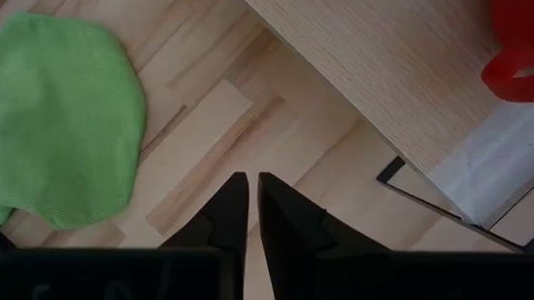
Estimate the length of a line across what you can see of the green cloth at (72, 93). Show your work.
Real size: about 19.3 cm
Edge pixels: (14, 208), (105, 31)
Size in pixels = sqrt((105 - 14)^2 + (208 - 31)^2) = 199 px
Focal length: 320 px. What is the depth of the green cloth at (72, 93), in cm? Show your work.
Distance = focal length * real size / size in pixels = 320 * 19.3 / 199 = 31.0 cm
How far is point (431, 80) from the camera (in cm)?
18.7
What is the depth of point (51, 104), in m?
0.336
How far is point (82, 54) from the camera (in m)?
0.333
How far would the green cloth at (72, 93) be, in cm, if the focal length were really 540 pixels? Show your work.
Distance = focal length * real size / size in pixels = 540 * 19.3 / 199 = 52.4 cm
